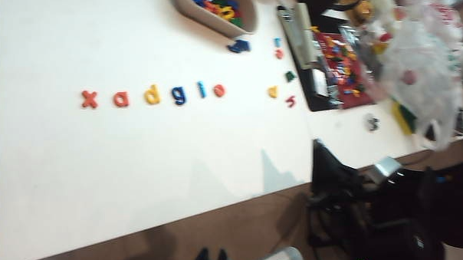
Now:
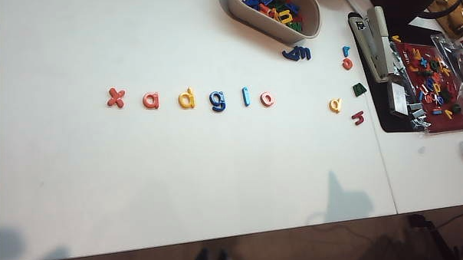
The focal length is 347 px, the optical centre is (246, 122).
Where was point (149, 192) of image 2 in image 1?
[131, 184]
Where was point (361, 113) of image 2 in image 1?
[293, 97]
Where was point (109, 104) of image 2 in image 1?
[84, 106]
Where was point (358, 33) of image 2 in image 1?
[285, 25]
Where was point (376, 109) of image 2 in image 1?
[304, 92]
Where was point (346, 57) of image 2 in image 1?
[278, 48]
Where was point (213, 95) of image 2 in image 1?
[175, 90]
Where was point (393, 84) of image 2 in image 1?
[315, 71]
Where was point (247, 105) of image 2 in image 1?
[203, 97]
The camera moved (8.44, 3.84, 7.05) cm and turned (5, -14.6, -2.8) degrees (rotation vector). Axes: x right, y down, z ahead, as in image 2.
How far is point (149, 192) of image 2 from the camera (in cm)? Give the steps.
In image 1: (131, 184)
Lens distortion: small
With the camera's turn undone = (131, 184) rotated by (-5, 14.6, 2.8) degrees = (219, 209)
Parallax in x = 219 - 149 = 70 px
Pixels from centre = 219 - 246 = -27 px
Depth = (focal length * move right - pixels from centre * move ahead) / parallax = (347 * 8.44 - (-27) * 7.05) / 70 = (2928.68 - (-190.35)) / 70 = 3119.03 / 70 = 44.6 cm
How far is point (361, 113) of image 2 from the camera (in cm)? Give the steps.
In image 1: (293, 97)
Lens distortion: small
With the camera's turn undone = (293, 97) rotated by (-5, 14.6, 2.8) degrees = (389, 132)
Parallax in x = 389 - 361 = 28 px
Pixels from centre = 389 - 246 = 143 px
Depth = (focal length * move right - pixels from centre * move ahead) / parallax = (347 * 8.44 - 143 * 7.05) / 28 = (2928.68 - 1008.15) / 28 = 1920.53 / 28 = 68.6 cm
